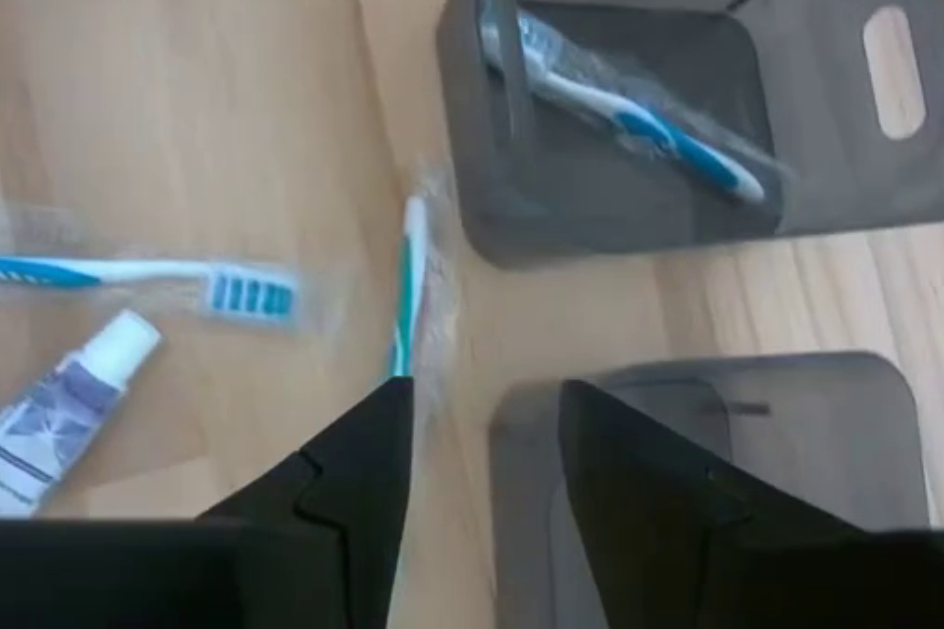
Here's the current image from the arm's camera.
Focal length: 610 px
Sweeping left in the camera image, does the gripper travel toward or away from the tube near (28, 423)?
Toward.
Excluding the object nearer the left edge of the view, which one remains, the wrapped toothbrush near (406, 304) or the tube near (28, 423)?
The wrapped toothbrush.
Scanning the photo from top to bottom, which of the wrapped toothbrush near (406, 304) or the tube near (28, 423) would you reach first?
The wrapped toothbrush.
